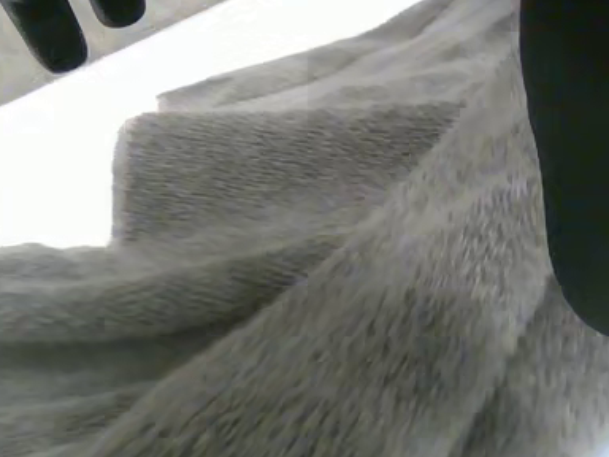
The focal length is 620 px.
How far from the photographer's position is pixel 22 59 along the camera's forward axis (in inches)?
25.24

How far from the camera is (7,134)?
22.26 inches

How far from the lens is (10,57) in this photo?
2.079ft

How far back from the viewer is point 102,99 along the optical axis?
22.65 inches

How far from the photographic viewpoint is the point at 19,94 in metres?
0.648

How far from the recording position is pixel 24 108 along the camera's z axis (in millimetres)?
615

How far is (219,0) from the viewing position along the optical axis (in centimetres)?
74.6
